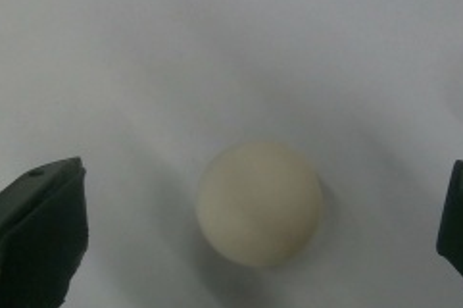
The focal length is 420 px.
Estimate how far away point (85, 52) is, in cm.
16.9
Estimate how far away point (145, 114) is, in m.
0.16
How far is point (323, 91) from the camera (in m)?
0.17
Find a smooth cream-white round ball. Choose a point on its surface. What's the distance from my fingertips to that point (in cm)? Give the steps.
Where the fingertips would meet: pixel (253, 181), depth ≈ 11.2 cm
Smooth cream-white round ball: pixel (258, 206), depth ≈ 12.0 cm
Ahead = object depth − fingertip depth = 12.0 − 11.2 = 0.8 cm
Right of the fingertips ≈ 0.2 cm
Down from the fingertips ≈ 0.8 cm
Distance = √(ahead² + right² + down²) = √(0.8² + 0.2² + 0.8²) = 1.1 cm
